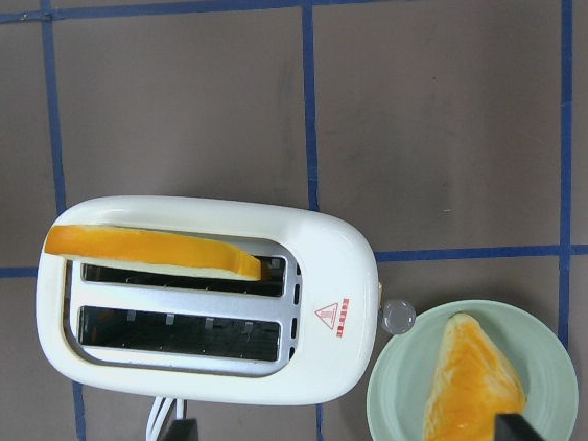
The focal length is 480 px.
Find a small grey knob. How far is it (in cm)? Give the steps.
Location: (396, 314)
Opposite edges: (380, 317), (415, 317)
Size in the image = 415 - 380 = 35 px
Real size ≈ 2.3 cm
Distance from the camera = focal length · real size / size in the image = 480 · 2.3 / 35 = 31.5 cm
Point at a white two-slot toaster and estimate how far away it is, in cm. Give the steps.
Location: (285, 339)
Opposite edges: (36, 285), (376, 314)
Size in the image = √((376 - 36)² + (314 - 285)²) = 341 px
Real size ≈ 21.7 cm
Distance from the camera = focal length · real size / size in the image = 480 · 21.7 / 341 = 30.5 cm
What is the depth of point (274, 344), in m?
0.329
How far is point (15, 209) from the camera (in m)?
0.467
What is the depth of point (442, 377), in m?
0.439
